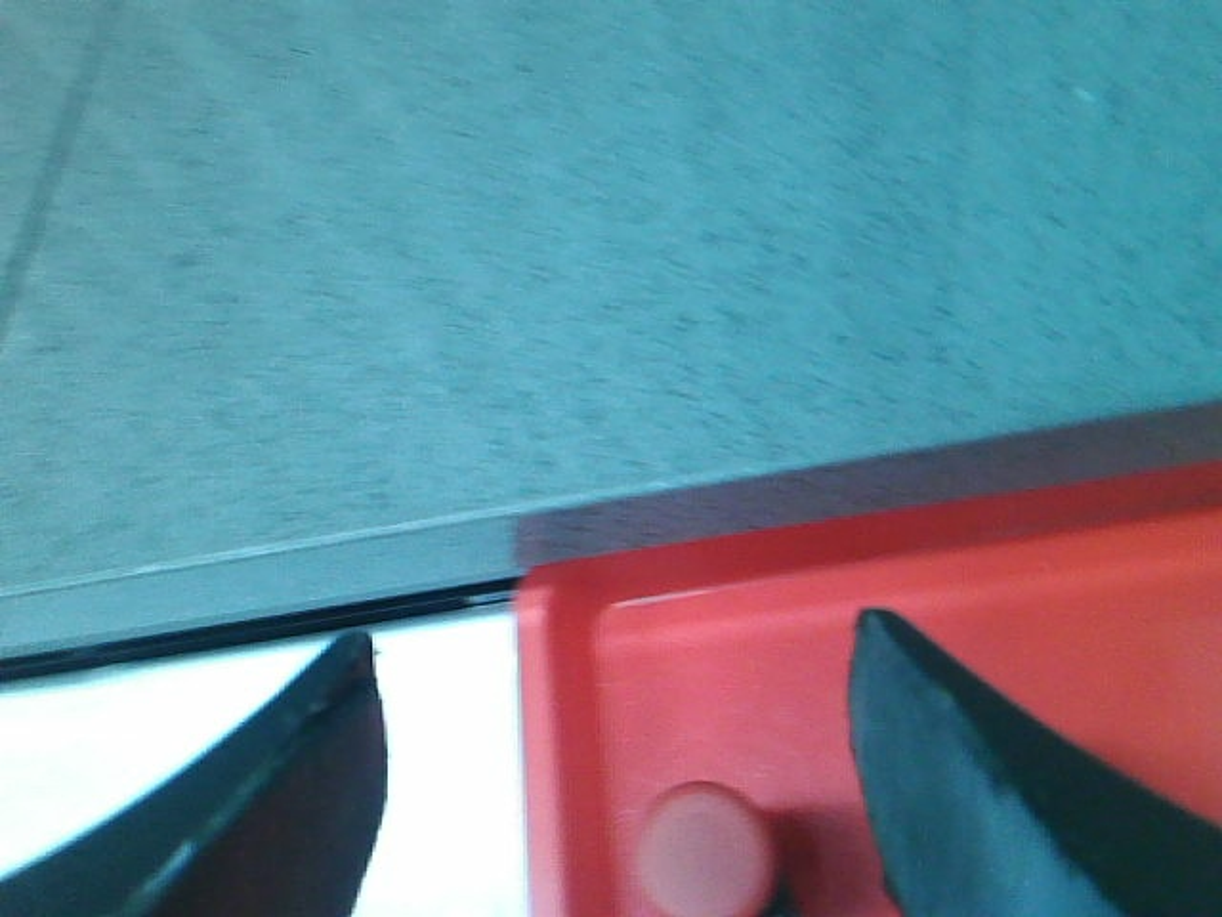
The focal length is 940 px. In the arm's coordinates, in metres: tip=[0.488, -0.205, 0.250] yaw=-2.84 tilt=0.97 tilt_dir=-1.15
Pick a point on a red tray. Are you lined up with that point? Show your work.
Red tray: at (680, 663)
Going straight down, the gripper lands at: (735, 897)
Offset right in the picture ~ -0.018 m
Offset up in the picture ~ 0.090 m
Picture right, in the arm's axes = (cos(yaw), sin(yaw)) = (cos(-2.84), sin(-2.84)) = (-0.955, -0.297)
Picture up, in the arm's axes = (-sin(yaw), cos(yaw)) = (0.297, -0.955)
Move = offset right * picture right + offset up * picture up = -0.018 * (-0.955, -0.297) + 0.090 * (0.297, -0.955) = (0.044, -0.081) m
Goal = tip + move = (0.488, -0.205) + (0.044, -0.081) = (0.532, -0.286) m
Length of the move = sqrt(0.044**2 + (-0.081)**2) = 0.092 m
Lined up (within 0.02 m)? 0.092 >= 0.02, so no
